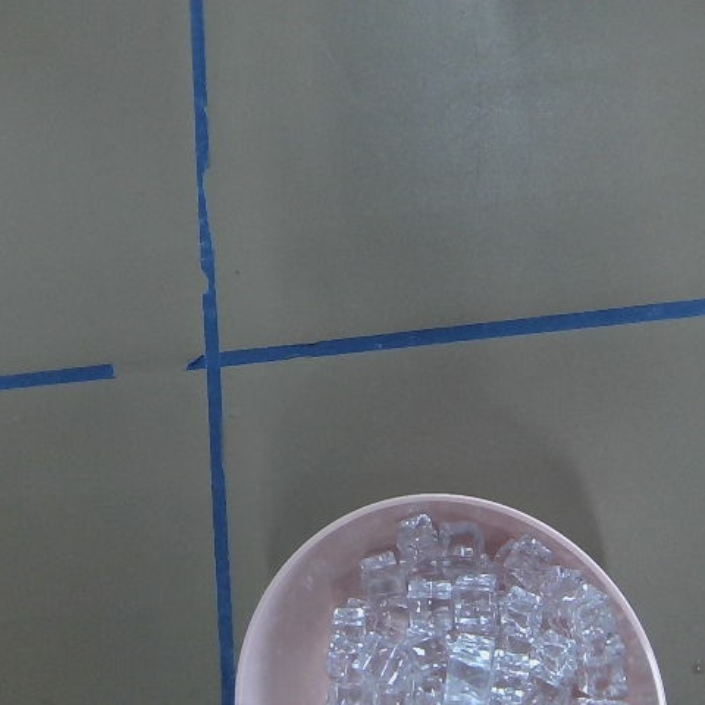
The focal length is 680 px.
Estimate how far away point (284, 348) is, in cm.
44.8
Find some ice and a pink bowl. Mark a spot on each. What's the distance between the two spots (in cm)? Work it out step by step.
Ice: pixel (470, 654), depth ≈ 36.2 cm
Pink bowl: pixel (281, 671), depth ≈ 36.2 cm
Difference in the image plane ≈ 10.1 cm
Depth difference = 36.2 - 36.2 = 0.0 cm
Total distance = sqrt(difference in the image plane^2 + depth difference^2) = sqrt(10.1^2 + 0.0^2) = 10.1 cm
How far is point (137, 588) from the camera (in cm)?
45.0
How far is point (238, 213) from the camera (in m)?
0.463
